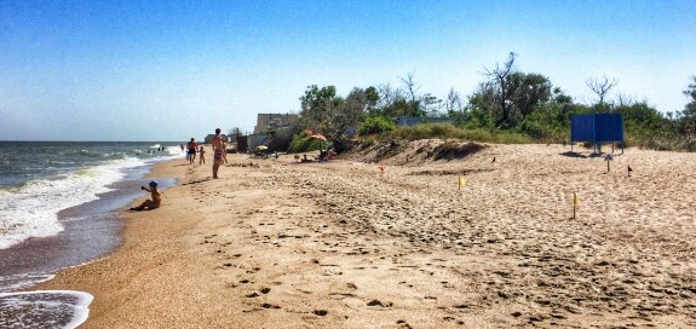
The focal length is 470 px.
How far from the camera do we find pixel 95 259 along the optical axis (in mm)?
7288

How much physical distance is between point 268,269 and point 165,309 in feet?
4.75

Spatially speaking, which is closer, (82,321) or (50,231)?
(82,321)

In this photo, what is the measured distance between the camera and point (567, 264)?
5.93 meters

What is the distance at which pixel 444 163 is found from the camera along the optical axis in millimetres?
22363

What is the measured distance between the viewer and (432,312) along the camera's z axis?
4.44 meters

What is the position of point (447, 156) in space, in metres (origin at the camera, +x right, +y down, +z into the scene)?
(4.91, -0.39, 23.42)

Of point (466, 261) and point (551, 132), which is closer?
point (466, 261)

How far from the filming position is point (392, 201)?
442 inches

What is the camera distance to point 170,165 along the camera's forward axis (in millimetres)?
36402

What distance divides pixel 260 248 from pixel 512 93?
140 ft

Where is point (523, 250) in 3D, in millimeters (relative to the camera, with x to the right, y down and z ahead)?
(2424, 1198, 6577)

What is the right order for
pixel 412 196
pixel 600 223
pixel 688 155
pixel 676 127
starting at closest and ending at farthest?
pixel 600 223, pixel 412 196, pixel 688 155, pixel 676 127

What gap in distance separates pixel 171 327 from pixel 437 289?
271 cm

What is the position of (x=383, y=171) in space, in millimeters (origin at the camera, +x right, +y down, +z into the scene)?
(1536, 294, 20724)

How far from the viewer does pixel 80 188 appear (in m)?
18.6

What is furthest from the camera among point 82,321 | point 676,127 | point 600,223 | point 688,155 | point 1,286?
point 676,127

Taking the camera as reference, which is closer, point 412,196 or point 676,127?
point 412,196

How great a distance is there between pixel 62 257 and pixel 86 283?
1.95 meters

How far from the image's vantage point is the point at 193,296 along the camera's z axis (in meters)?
5.02

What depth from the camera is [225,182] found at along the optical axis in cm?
1706

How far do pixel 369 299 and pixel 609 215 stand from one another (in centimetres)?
650

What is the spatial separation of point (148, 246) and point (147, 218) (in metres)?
3.48
